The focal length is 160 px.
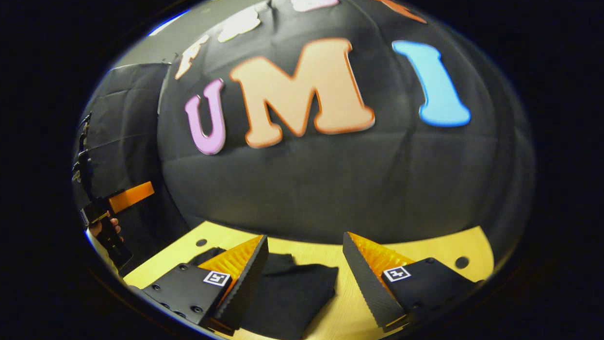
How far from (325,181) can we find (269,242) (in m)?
0.31

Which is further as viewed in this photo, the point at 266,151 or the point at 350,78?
the point at 266,151

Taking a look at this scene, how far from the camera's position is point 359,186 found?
1.436 ft

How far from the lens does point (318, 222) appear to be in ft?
1.63

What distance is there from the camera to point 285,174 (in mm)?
485

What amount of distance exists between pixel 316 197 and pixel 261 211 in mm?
220

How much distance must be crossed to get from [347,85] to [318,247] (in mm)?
554

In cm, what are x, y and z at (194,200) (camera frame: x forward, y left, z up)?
(68.0, 55.6, -16.4)

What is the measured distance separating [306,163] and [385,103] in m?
0.31

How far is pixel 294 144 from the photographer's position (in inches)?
17.89

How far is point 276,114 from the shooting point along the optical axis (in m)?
0.44

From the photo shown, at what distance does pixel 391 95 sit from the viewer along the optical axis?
1.185 feet

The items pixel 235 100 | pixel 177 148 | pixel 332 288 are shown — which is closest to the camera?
pixel 332 288

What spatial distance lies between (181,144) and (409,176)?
92.1cm

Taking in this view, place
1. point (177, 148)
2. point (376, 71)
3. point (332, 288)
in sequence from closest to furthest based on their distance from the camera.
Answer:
1. point (332, 288)
2. point (376, 71)
3. point (177, 148)

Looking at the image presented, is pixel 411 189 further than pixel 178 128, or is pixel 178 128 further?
pixel 178 128

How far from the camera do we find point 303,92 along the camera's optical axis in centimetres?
40.9

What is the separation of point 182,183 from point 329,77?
0.85 meters

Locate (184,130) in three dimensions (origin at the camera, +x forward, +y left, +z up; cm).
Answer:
(56.6, 53.1, 22.1)

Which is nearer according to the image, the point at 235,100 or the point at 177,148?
the point at 235,100

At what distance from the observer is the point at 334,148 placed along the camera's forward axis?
0.43 metres

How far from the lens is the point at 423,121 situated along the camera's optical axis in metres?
0.35

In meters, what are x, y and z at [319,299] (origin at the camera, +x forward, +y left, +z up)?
(0.225, -0.039, -0.303)
